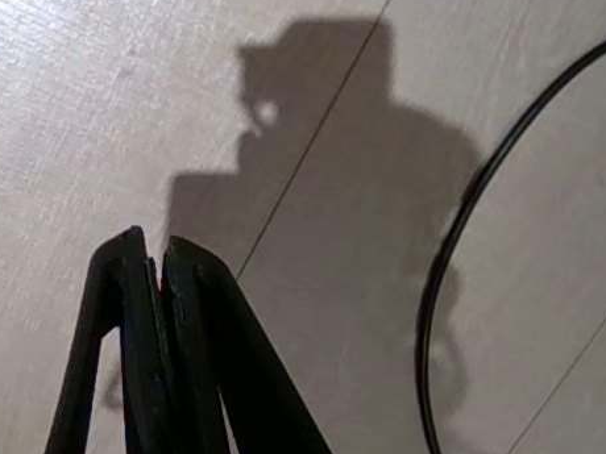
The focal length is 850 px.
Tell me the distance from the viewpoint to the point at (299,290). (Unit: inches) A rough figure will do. 19 in.
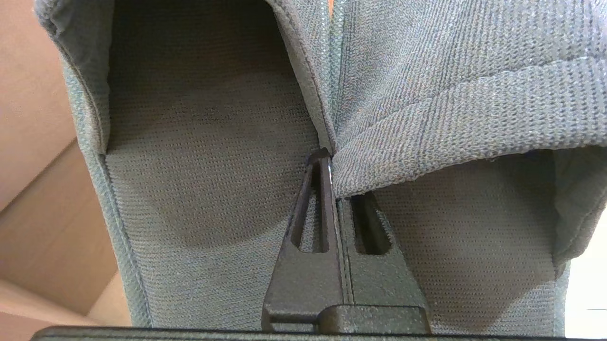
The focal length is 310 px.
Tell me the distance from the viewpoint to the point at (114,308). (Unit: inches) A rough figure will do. 26 in.
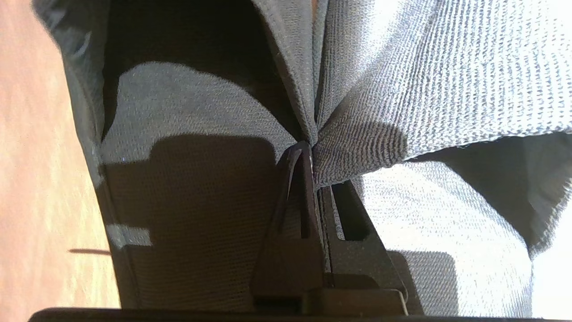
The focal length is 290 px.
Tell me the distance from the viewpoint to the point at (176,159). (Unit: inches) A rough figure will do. 6 in.
